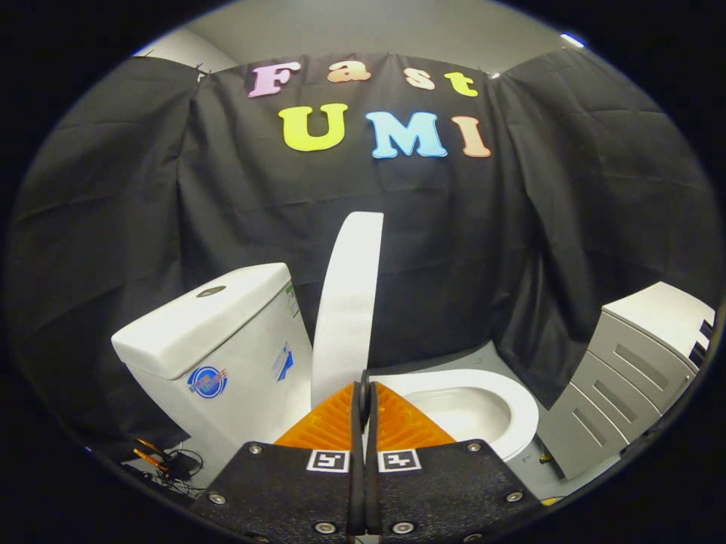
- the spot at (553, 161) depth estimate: 0.790 metres
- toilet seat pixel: (483, 393)
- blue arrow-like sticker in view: yes
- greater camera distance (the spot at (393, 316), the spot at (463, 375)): the spot at (393, 316)
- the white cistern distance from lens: 0.222 metres
